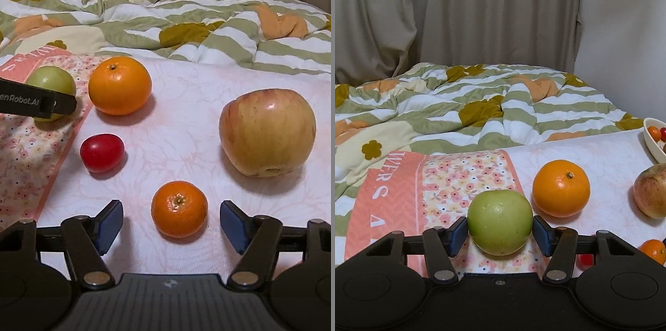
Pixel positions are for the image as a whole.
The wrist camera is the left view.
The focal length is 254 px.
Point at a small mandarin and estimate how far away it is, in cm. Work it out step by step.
Position in the image: (178, 209)
Edge pixels: (150, 210), (207, 210)
Size in the image = 207 − 150 = 57 px
Actual size ≈ 3.6 cm
Distance from the camera = focal length × actual size / size in the image = 254 × 3.6 / 57 = 16.0 cm
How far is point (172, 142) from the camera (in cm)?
21.8
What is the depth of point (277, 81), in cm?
27.2
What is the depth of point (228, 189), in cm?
18.9
